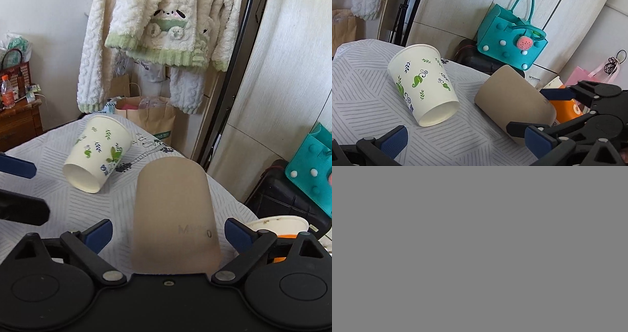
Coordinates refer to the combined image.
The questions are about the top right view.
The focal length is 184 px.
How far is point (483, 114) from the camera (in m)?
0.272
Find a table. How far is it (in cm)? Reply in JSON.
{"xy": [351, 104], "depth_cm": 18.3}
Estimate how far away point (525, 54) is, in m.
0.827
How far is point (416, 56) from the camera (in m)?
0.205
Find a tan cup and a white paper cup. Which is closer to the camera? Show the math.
Tan cup: at (514, 102), depth: about 23.1 cm
White paper cup: at (422, 84), depth: about 19.1 cm
Comparison: 19.1 < 23.1
Closer to the camera: white paper cup
